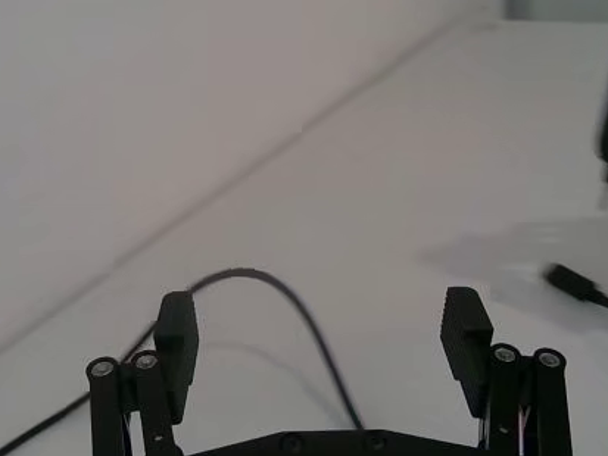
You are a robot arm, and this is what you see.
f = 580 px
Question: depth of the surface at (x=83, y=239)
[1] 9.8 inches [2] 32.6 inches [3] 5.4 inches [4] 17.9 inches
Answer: 4

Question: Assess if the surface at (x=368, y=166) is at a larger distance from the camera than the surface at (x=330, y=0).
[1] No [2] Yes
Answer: 1

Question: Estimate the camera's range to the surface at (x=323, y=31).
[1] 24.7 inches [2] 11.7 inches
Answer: 1

